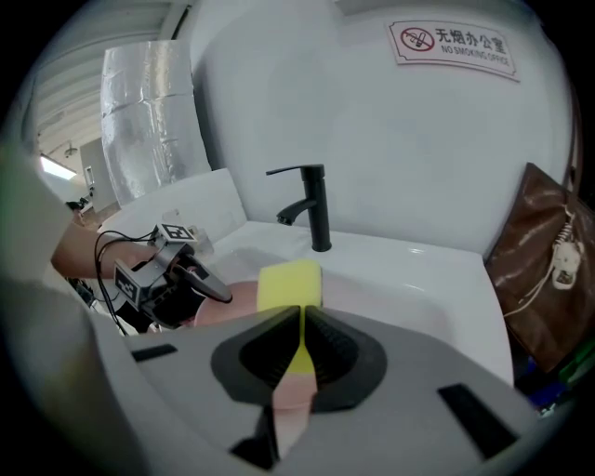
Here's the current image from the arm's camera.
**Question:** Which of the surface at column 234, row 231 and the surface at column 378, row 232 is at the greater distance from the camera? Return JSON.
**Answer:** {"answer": "surface at column 234, row 231"}

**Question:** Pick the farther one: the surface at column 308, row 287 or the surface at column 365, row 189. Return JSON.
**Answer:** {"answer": "surface at column 365, row 189"}

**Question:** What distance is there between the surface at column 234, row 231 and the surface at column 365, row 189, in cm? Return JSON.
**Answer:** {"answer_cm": 45.5}

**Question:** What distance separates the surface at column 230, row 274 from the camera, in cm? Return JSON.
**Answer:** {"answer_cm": 38.9}

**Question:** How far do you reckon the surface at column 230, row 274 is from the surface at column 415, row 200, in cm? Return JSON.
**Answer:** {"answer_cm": 50.9}

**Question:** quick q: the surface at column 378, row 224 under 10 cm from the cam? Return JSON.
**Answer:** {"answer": false}

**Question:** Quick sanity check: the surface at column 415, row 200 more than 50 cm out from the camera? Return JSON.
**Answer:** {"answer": false}

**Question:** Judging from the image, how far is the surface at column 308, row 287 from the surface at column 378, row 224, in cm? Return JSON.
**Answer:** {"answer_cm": 26.8}

